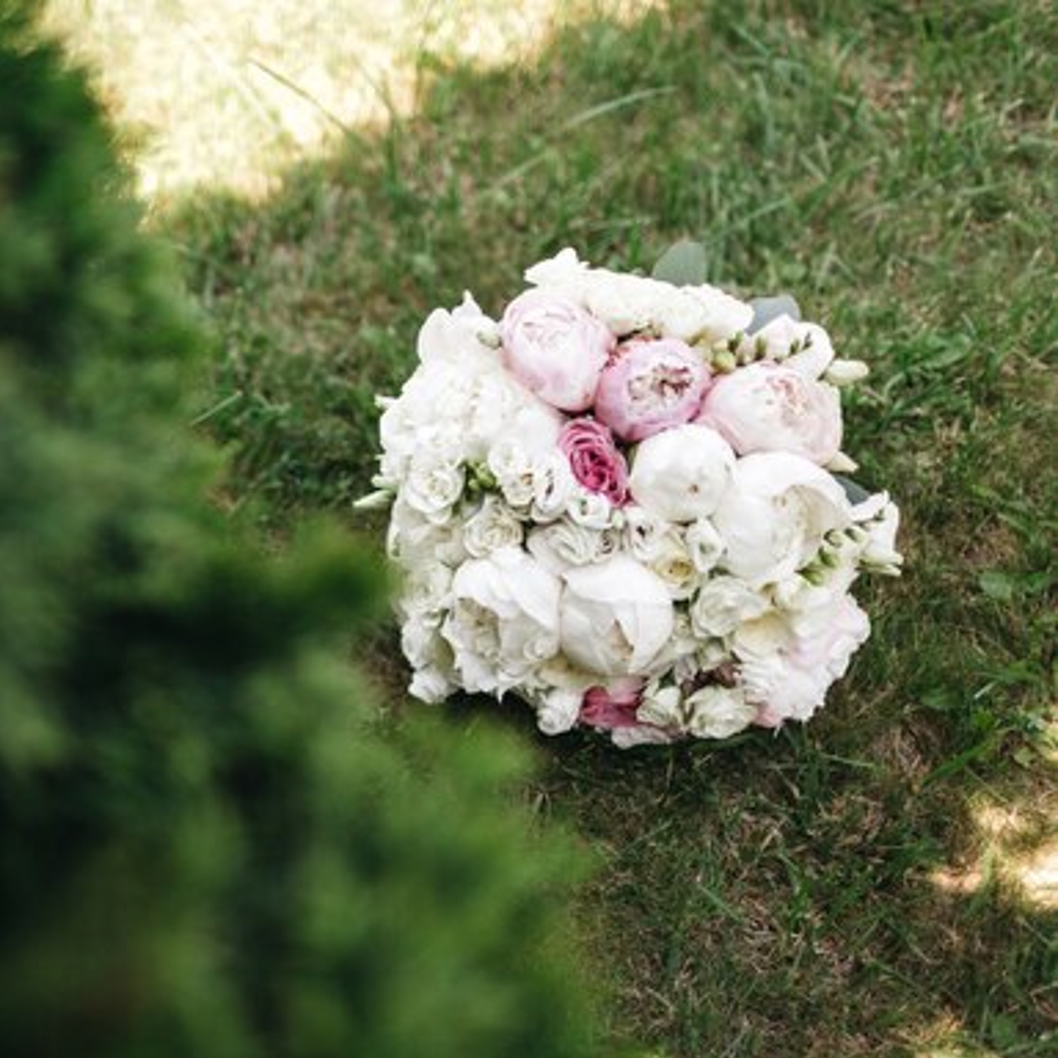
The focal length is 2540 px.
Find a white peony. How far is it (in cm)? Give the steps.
Location: (502, 621)
Opposite edges: (486, 690), (519, 549)
Apparent span = sqrt((519 - 486)^2 + (690 - 549)^2) = 145 px
Actual span ≈ 7.3 cm
Distance from the camera = focal length * actual span / apparent span = 2540 * 7.3 / 145 = 127.9 cm
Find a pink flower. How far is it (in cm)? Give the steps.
Location: (775, 411)
Opposite edges: (706, 398), (841, 425)
Apparent span = sqrt((841 - 706)^2 + (425 - 398)^2) = 138 px
Actual span ≈ 7.0 cm
Distance from the camera = focal length * actual span / apparent span = 2540 * 7.0 / 138 = 128.8 cm
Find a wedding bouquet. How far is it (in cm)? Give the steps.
Location: (632, 505)
Opposite edges: (384, 400), (863, 615)
Apparent span = sqrt((863 - 384)^2 + (615 - 400)^2) = 525 px
Actual span ≈ 26.7 cm
Distance from the camera = focal length * actual span / apparent span = 2540 * 26.7 / 525 = 129.2 cm
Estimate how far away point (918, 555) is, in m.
1.39
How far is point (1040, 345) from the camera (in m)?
1.46
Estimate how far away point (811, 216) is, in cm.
153.0
